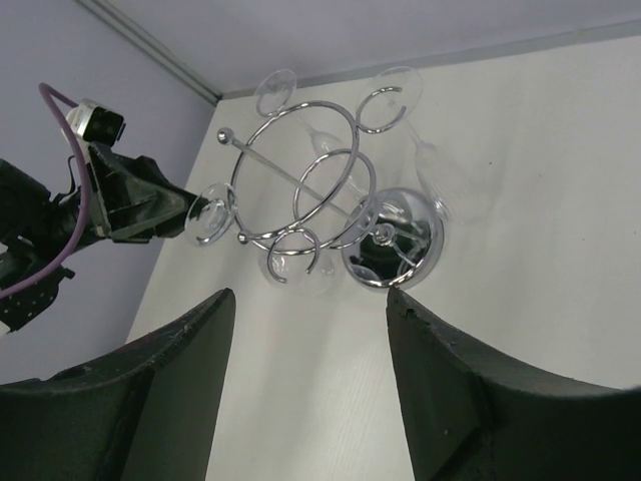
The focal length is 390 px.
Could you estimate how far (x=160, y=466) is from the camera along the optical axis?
7.8 centimetres

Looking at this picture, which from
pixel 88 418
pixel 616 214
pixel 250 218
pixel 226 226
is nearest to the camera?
pixel 88 418

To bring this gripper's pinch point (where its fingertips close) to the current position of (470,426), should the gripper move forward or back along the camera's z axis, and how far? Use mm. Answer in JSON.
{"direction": "back", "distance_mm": 79}

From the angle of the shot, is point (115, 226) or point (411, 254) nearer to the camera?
point (115, 226)

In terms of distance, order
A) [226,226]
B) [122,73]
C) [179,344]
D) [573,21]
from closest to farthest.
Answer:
[179,344] → [226,226] → [573,21] → [122,73]

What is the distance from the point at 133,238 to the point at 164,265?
1.515 feet

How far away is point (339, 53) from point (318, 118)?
117 millimetres

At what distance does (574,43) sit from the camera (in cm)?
48.8

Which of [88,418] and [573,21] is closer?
[88,418]

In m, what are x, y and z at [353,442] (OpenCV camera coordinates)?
(0.040, 0.244, 0.481)

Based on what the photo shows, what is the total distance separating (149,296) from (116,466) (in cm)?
84.8

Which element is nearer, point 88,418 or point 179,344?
point 88,418

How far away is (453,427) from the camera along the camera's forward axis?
0.079 m

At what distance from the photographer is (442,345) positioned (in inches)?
3.60

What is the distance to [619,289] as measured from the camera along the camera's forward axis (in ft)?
1.243

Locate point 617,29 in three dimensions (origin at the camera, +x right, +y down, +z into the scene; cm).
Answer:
(35.6, -25.6, 46.5)

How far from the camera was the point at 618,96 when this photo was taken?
0.437 meters

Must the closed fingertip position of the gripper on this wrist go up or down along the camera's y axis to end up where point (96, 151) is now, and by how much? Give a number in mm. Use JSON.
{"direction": "up", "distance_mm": 109}

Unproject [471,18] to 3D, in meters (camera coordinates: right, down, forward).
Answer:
(0.209, -0.313, 0.539)

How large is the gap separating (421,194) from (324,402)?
308 mm

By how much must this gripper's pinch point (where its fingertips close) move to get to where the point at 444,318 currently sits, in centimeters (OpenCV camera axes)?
(15.1, 6.8, 31.9)

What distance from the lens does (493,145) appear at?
503 mm

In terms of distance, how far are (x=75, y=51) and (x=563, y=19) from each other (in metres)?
0.823

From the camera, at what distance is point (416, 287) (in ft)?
1.644

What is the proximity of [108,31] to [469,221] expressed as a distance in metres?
0.790

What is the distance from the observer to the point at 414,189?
1.800 feet

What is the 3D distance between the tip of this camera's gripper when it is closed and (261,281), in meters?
0.522
